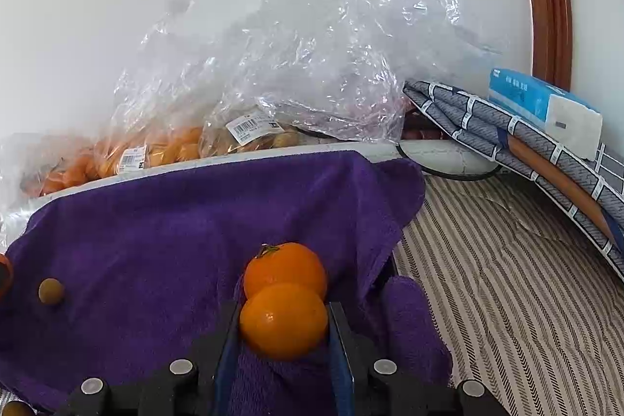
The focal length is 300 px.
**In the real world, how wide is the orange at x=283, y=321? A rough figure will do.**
3 centimeters

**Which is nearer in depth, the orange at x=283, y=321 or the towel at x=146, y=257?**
the orange

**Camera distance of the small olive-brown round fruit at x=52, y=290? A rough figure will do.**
18 centimeters

